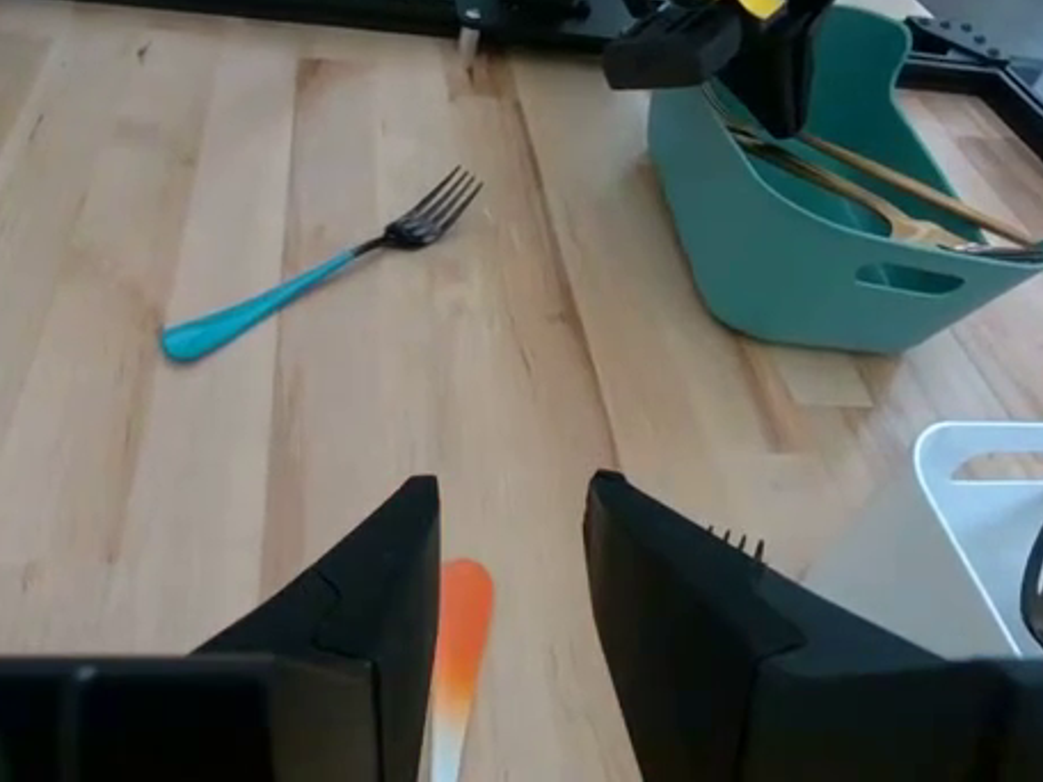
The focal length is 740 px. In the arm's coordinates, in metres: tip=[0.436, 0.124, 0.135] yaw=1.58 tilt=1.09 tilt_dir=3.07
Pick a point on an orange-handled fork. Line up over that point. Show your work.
Orange-handled fork: pixel (460, 623)
Going straight down, the gripper lands at: (415, 763)
Offset right in the image ≈ 0.013 m
Offset up in the image ≈ 0.042 m
Image right, in the arm's axes = (cos(yaw), sin(yaw)) = (cos(1.58), sin(1.58)) = (-0.009, 1.000)
Image up, in the arm's axes = (-sin(yaw), cos(yaw)) = (-1.000, -0.009)
Move = offset right · image right + offset up · image up = 0.013 · (-0.009, 1.000) + 0.042 · (-1.000, -0.009) = (-0.042, 0.013) m
Goal = tip + move = (0.436, 0.124) + (-0.042, 0.013) = (0.394, 0.137) m
Length of the move = √((-0.042)² + 0.013²) = 0.044 m
Already lined up (within 0.02 m)? 0.044 ≥ 0.02, so no
